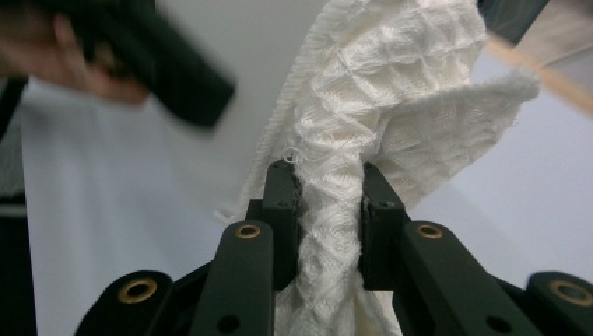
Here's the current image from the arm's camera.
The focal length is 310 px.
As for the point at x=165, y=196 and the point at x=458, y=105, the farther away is the point at x=165, y=196.
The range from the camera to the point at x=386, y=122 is 10 cm.
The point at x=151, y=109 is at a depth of 27 cm.
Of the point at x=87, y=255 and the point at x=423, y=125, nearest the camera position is the point at x=423, y=125.
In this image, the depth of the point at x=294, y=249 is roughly 8 cm.
